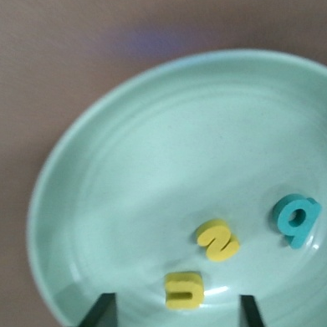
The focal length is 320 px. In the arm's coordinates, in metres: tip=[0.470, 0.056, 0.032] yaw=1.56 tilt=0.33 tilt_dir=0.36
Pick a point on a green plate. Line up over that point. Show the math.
Green plate: at (182, 125)
Where the gripper would land: (174, 267)
Gap right in the picture ≈ 0.007 m
Gap up in the picture ≈ 0.087 m
Picture right, in the arm's axes = (cos(yaw), sin(yaw)) = (cos(1.56), sin(1.56)) = (0.011, 1.000)
Picture up, in the arm's axes = (-sin(yaw), cos(yaw)) = (-1.000, 0.011)
Move = gap right * picture right + gap up * picture up = 0.007 * (0.011, 1.000) + 0.087 * (-1.000, 0.011) = (-0.087, 0.008) m
Target = tip + move = (0.470, 0.056) + (-0.087, 0.008) = (0.383, 0.064) m
Distance to move = sqrt((-0.087)^2 + 0.008^2) = 0.087 m
Lined up to begin with (within 0.02 m)? 0.087 >= 0.02, so no
